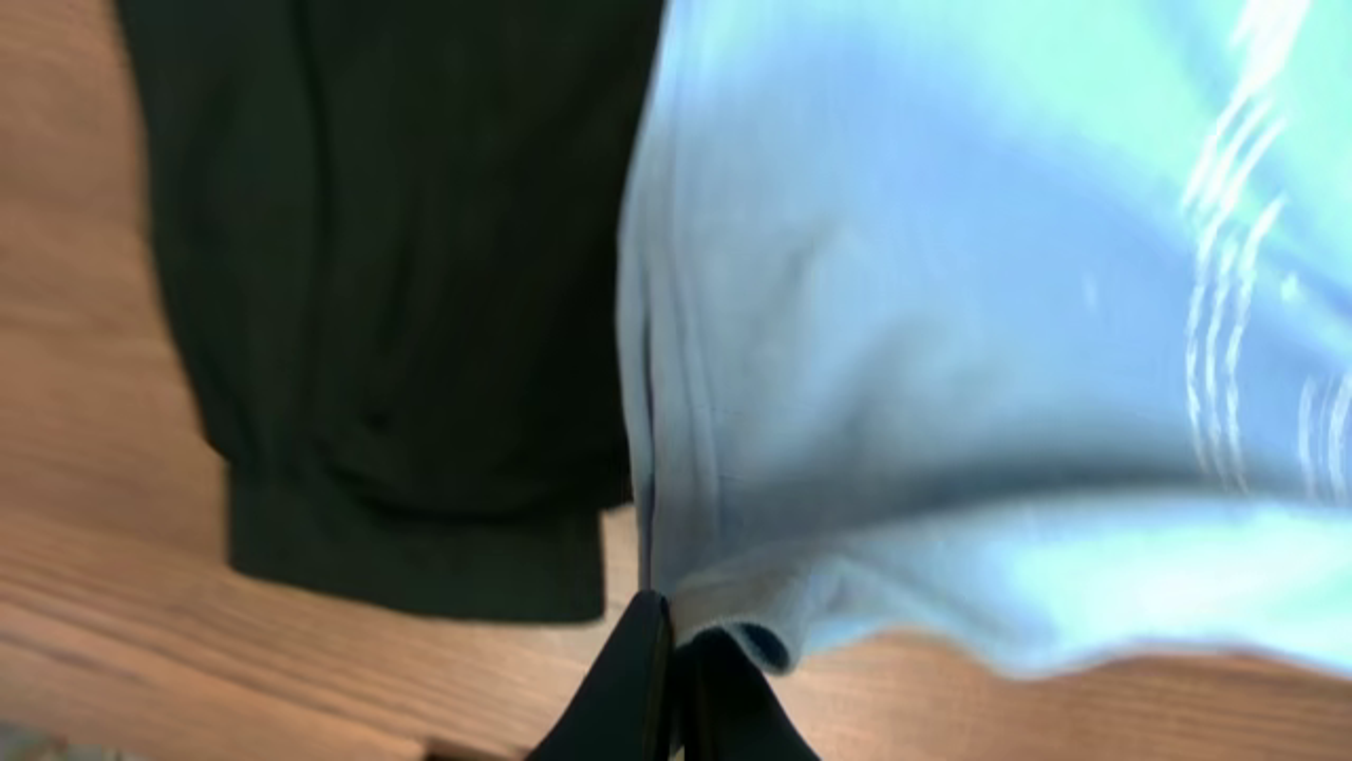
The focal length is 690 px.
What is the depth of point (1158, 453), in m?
0.281
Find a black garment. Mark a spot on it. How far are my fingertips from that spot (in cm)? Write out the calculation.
Where the fingertips would meet: at (671, 625), depth: about 9.5 cm
Black garment: at (391, 136), depth: about 31.8 cm
Ahead = object depth - fingertip depth = 31.8 - 9.5 = 22.3 cm
Right of the fingertips: about -13.3 cm
Down from the fingertips: about -14.8 cm
Straight-line distance = sqrt(ahead^2 + right^2 + down^2) = sqrt(22.3^2 + (-13.3)^2 + (-14.8)^2) = 29.9 cm
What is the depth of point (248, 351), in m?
0.341
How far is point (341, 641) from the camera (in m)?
0.385
